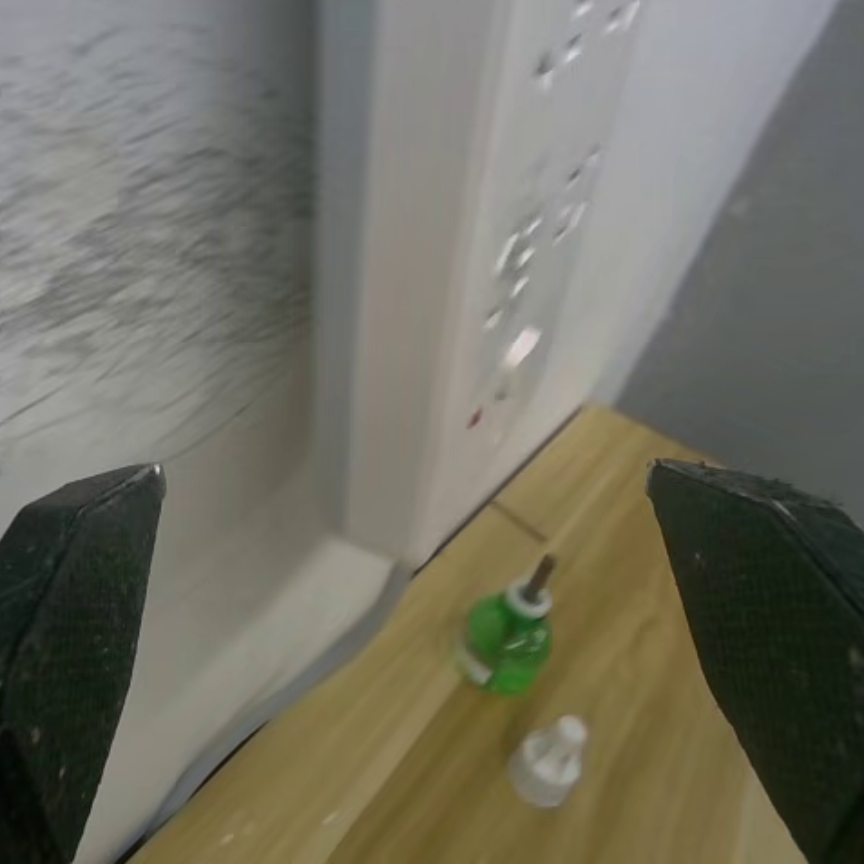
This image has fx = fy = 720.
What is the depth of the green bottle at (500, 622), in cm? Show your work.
Actual span ≈ 3.9 cm
Opposite edges: (465, 621), (548, 625)
Span in the image = √((548 - 465)² + (625 - 621)²) = 83 px
Distance from the camera = focal length × actual span / span in the image = 720 × 3.9 / 83 = 33.8 cm
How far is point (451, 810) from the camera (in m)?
0.299
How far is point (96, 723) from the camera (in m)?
0.074
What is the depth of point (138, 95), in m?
0.093
